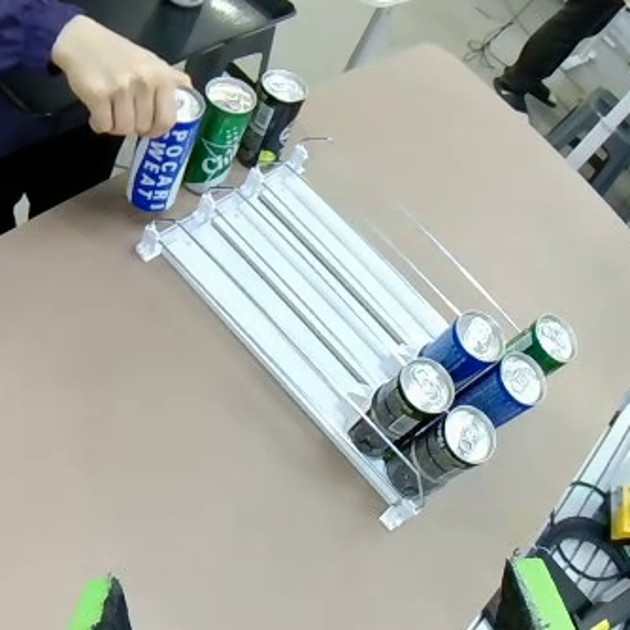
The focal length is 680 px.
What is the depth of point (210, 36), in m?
0.685
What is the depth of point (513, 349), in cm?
64.6
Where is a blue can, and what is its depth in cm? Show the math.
Position in the image: (466, 348)
Endpoints: (449, 328), (485, 369)
Size in pixels = √((485 - 449)² + (369 - 328)²) = 55 px
Physical size ≈ 4.8 cm
Depth = focal length × physical size / size in pixels = 680 × 4.8 / 55 = 59.3 cm
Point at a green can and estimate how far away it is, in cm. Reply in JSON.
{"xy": [229, 97], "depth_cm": 62.8}
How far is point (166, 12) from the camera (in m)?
0.684
